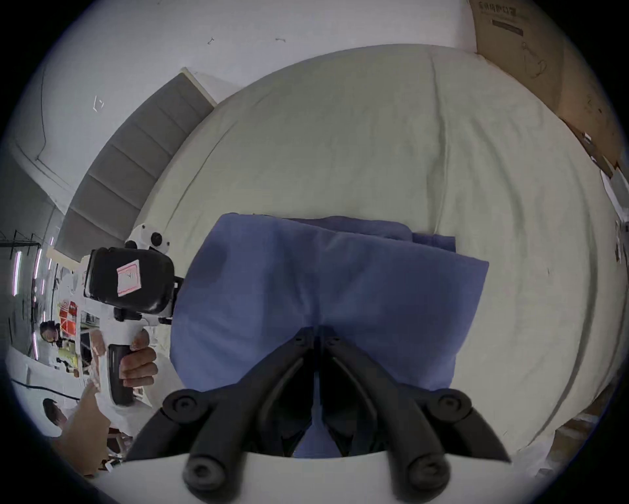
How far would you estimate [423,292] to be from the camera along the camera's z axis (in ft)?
0.335

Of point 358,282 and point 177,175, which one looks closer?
point 358,282

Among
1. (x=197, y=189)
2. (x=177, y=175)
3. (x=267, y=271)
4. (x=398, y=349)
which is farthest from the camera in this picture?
(x=177, y=175)

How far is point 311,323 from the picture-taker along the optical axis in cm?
12.3

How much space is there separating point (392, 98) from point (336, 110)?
0.327 feet

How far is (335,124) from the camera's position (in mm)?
236

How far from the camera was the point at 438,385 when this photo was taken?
87 millimetres

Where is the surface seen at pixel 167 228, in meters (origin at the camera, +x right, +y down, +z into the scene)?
(-0.330, -0.053, 0.331)

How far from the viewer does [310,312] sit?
126mm

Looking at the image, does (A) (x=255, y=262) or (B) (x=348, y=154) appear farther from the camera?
(B) (x=348, y=154)

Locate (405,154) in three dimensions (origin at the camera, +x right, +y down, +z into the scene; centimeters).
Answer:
(10.1, -10.9, 17.2)

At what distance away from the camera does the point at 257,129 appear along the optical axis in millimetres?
329

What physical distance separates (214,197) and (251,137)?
0.510ft

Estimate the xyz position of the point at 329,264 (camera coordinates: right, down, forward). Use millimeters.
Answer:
(10, 8, 131)

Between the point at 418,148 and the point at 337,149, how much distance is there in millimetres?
99

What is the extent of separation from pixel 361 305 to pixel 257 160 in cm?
26.9

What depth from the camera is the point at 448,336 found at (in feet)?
0.291

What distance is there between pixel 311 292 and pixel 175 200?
0.454 m

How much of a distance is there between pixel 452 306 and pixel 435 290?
16 millimetres

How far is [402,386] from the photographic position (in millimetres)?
51

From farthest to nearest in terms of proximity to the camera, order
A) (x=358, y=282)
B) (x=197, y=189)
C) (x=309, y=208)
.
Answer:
(x=197, y=189) → (x=309, y=208) → (x=358, y=282)

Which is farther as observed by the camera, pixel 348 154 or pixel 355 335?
pixel 348 154

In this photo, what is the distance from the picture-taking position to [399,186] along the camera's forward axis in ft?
0.528
